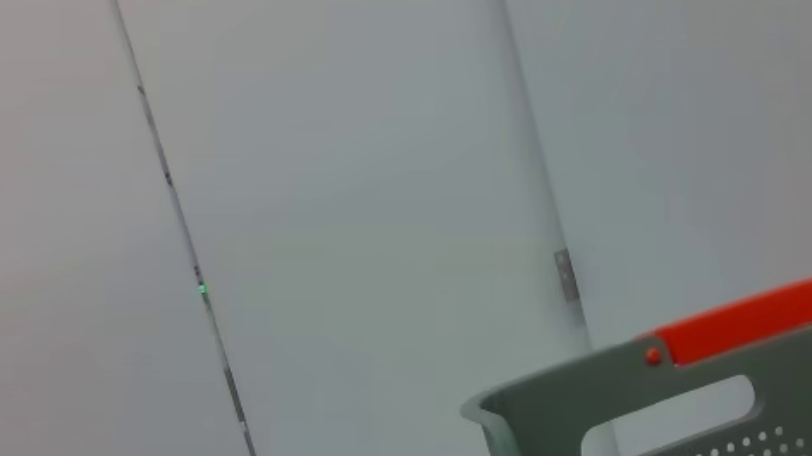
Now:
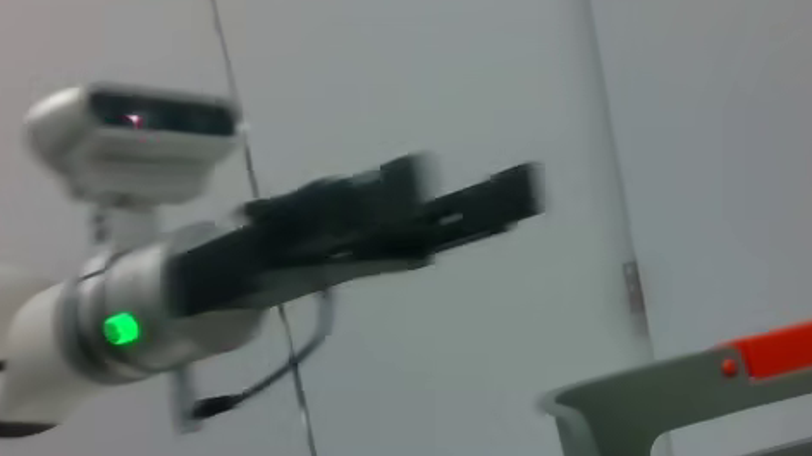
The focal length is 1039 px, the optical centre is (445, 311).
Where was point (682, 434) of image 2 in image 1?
[624, 417]
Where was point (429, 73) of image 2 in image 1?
[345, 72]
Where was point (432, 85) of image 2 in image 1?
[349, 84]
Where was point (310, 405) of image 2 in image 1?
[247, 414]
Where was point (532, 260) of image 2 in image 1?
[463, 255]
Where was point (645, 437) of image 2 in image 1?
[576, 433]
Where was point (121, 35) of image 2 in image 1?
[23, 53]
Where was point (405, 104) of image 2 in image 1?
[322, 105]
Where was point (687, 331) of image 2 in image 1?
[621, 315]
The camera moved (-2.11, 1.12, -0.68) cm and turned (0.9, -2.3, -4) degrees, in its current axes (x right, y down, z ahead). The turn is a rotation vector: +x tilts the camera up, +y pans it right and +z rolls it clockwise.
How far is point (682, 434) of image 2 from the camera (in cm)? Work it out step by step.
Same point in image 1: (624, 417)
Lens distortion: small
With the camera's turn undone = (624, 417) rotated by (-0.9, 2.3, 4) degrees = (659, 448)
Shift in x = 659 - 682 = -23 px
Pixels from centre = 659 - 445 = 214 px
Depth = (focal length * move right - pixels from centre * move ahead) / shift = (1039 * (-2.11) - 214 * (-0.68)) / (-23) = (-2192.29 - (-145.52)) / (-23) = -2046.77 / (-23) = 89.0 cm
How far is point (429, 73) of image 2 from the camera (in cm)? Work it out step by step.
Same point in image 1: (345, 72)
Lens distortion: small
With the camera's turn undone = (345, 72) rotated by (-0.9, 2.3, 4) degrees = (403, 85)
Shift in x = 403 - 429 = -26 px
Pixels from centre = 403 - 445 = -42 px
Depth = (focal length * move right - pixels from centre * move ahead) / shift = (1039 * (-2.11) - (-42) * (-0.68)) / (-26) = (-2192.29 - 28.56) / (-26) = -2220.85 / (-26) = 85.4 cm
